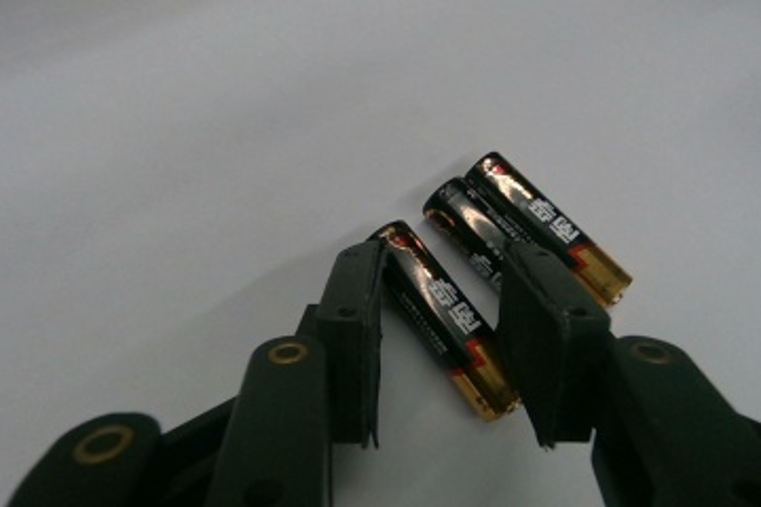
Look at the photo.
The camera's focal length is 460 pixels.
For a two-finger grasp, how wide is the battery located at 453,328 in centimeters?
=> I'd say 1.4 cm.
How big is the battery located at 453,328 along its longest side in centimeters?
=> Estimated 5.4 cm.
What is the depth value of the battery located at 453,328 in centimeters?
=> 10.9 cm, roughly.
